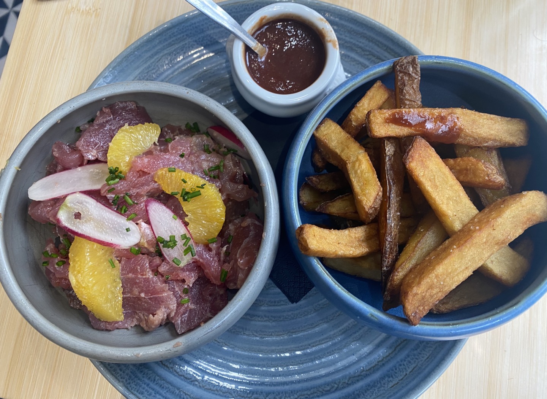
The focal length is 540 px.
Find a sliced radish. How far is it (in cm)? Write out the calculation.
Location: (96, 222)
Opposite edges: (61, 206), (139, 240)
Size in the image = √((139 − 61)² + (240 − 206)²) = 85 px
True size ≈ 4.4 cm
Depth = focal length × true size / size in the image = 540 × 4.4 / 85 = 28.0 cm
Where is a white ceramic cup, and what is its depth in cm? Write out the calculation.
Location: (298, 97)
Opposite edges: (268, 113), (307, 7)
Size in the image = √((307 − 268)² + (113 − 7)²) = 113 px
True size ≈ 6.8 cm
Depth = focal length × true size / size in the image = 540 × 6.8 / 113 = 32.5 cm
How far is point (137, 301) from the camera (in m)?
0.284
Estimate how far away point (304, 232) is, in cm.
25.7
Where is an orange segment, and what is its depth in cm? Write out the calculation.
Location: (95, 278)
Opposite edges: (78, 237), (113, 320)
Size in the image = √((113 − 78)² + (320 − 237)²) = 90 px
True size ≈ 4.6 cm
Depth = focal length × true size / size in the image = 540 × 4.6 / 90 = 27.6 cm
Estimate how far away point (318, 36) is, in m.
0.331
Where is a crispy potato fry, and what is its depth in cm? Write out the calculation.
Location: (448, 126)
Opposite edges: (366, 120), (527, 132)
Size in the image = √((527 − 366)² + (132 − 120)²) = 161 px
True size ≈ 8.0 cm
Depth = focal length × true size / size in the image = 540 × 8.0 / 161 = 26.8 cm
